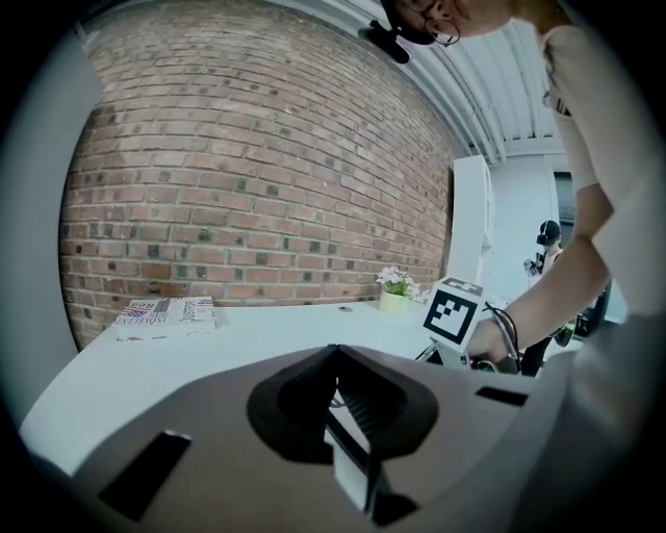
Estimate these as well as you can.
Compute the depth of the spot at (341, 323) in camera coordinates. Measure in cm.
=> 48.6 centimetres
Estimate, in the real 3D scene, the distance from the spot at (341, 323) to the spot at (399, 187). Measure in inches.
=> 30.2 inches
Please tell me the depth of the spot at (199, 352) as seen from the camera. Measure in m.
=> 0.231 metres
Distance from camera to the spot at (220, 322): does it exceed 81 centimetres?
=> no
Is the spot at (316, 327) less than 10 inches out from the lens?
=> no
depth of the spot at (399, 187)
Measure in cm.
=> 78.0 centimetres
